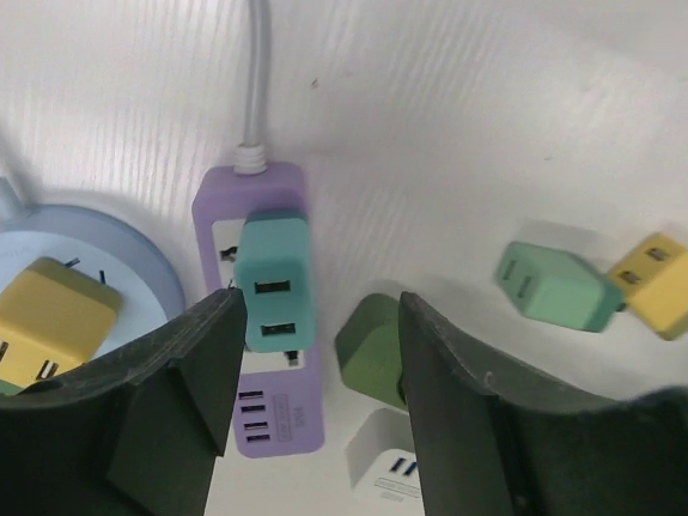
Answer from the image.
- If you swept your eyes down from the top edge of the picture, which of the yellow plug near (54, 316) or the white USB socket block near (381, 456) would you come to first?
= the yellow plug
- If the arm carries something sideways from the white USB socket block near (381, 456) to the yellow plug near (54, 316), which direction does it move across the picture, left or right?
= left
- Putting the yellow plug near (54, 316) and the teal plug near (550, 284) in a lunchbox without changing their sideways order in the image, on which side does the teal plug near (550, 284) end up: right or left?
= right
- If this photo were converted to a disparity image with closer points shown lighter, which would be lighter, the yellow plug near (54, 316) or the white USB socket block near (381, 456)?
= the yellow plug
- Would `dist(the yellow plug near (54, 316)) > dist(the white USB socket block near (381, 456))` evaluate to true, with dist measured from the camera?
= no
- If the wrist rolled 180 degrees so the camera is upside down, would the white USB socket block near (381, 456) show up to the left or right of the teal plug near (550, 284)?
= right
